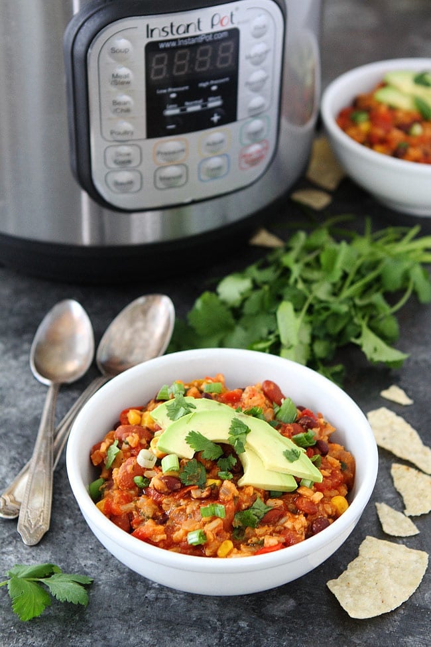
grip width for the avocado slice located at (220, 434)	22 millimetres
the bowl rim located at (220, 563) distance from viewpoint	547 millimetres
distance from the silver spoon located at (54, 371) to the tortilla chip located at (379, 578)	237 millimetres
the bowl rim located at (220, 563) physical width	142 millimetres
